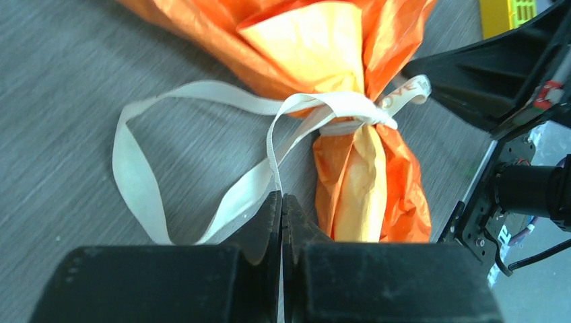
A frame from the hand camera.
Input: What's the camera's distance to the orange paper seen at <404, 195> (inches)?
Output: 9.1
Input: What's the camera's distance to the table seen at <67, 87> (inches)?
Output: 7.1
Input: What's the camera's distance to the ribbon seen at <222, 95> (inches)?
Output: 8.8
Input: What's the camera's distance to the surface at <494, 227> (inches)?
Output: 14.7
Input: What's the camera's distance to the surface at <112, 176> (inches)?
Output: 7.6
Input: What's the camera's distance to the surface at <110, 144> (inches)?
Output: 7.6
